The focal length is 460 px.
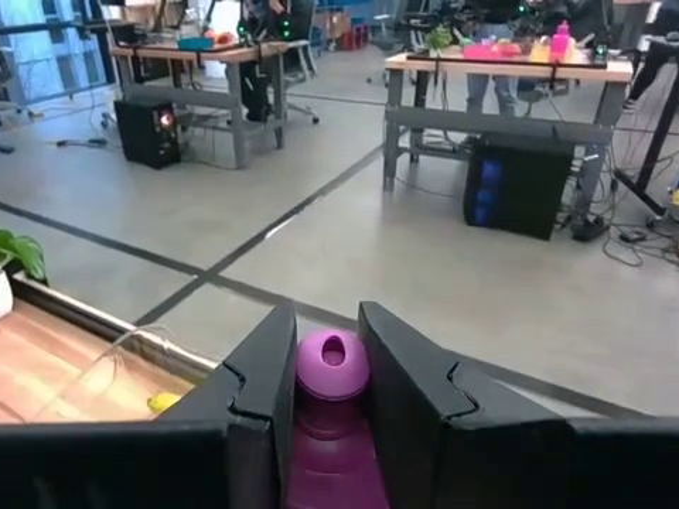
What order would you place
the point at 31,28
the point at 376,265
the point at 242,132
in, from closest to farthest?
the point at 376,265 < the point at 242,132 < the point at 31,28

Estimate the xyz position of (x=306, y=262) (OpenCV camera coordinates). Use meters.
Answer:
(-0.177, 0.039, 2.374)

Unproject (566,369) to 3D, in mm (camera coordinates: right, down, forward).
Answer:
(837, 428, 1799)

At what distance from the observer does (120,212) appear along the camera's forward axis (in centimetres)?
280.8

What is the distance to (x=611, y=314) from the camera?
2090mm

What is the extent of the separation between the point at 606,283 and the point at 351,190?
1563mm

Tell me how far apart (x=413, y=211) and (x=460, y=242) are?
420 millimetres

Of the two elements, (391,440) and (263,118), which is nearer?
(391,440)

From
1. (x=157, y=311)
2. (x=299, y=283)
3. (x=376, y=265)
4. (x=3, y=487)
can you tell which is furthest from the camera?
(x=376, y=265)

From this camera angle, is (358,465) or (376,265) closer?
(358,465)

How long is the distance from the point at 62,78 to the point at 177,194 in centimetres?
287.2

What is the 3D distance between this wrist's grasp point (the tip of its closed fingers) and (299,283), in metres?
2.113

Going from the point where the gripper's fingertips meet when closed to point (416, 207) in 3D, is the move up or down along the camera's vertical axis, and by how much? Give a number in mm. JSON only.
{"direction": "up", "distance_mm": 316}

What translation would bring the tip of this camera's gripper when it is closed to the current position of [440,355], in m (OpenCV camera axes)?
(0.018, 0.000, -0.030)

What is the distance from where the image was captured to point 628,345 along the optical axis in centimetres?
191.9

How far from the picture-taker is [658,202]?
2750mm

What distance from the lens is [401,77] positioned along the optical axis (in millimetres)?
2788

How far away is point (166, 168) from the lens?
11.359ft

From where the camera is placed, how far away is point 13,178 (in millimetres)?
3257

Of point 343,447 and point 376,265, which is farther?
point 376,265

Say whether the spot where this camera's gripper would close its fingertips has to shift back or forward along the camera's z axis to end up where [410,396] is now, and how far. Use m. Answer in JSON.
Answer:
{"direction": "back", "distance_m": 0.038}

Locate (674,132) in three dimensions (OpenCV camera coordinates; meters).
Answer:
(2.491, -0.918, 3.682)

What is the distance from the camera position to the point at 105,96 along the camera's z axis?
474.2 cm

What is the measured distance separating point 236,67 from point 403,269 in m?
1.917

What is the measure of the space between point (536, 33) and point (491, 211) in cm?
104.7

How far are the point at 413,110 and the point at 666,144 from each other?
1.954 metres

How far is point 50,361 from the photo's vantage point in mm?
558
